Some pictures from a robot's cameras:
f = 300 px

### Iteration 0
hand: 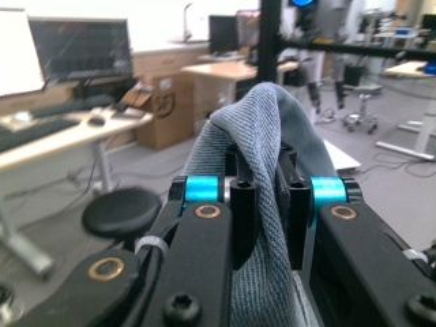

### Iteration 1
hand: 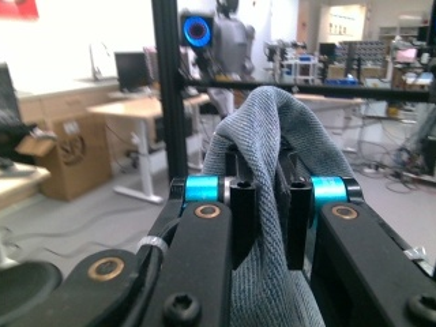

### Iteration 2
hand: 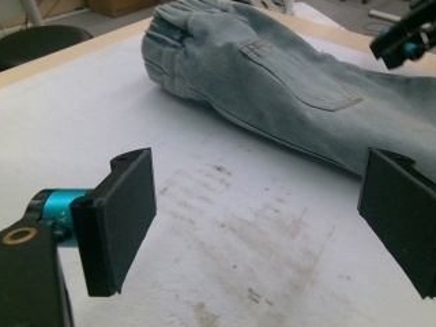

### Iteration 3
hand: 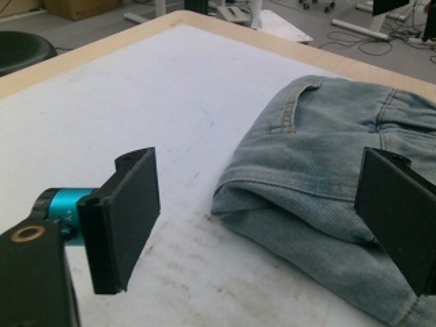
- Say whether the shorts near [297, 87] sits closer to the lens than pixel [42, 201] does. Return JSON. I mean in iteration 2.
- {"result": false}
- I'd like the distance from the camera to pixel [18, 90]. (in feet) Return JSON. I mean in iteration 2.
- {"result_ft": 1.1}
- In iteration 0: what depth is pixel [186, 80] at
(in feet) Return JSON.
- {"result_ft": 9.0}
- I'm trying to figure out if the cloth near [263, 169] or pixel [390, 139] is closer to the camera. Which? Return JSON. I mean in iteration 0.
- {"result": "cloth near [263, 169]"}
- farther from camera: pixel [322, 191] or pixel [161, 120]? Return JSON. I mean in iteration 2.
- {"result": "pixel [161, 120]"}
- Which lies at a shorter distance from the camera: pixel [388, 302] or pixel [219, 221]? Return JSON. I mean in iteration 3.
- {"result": "pixel [388, 302]"}
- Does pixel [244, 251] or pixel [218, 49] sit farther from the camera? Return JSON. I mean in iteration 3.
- {"result": "pixel [218, 49]"}
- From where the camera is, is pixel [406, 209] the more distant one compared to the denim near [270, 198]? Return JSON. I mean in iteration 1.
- {"result": true}
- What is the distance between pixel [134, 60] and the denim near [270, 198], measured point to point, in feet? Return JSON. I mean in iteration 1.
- {"result_ft": 9.8}
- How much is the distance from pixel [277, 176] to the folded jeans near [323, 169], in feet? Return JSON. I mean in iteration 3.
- {"result_ft": 0.1}
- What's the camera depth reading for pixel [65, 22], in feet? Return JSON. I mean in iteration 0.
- {"result_ft": 4.9}
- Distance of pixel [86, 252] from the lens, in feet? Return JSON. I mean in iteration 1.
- {"result_ft": 6.0}
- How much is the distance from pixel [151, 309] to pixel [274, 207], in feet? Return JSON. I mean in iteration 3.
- {"result_ft": 0.3}
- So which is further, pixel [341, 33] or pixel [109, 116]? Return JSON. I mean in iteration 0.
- {"result": "pixel [341, 33]"}
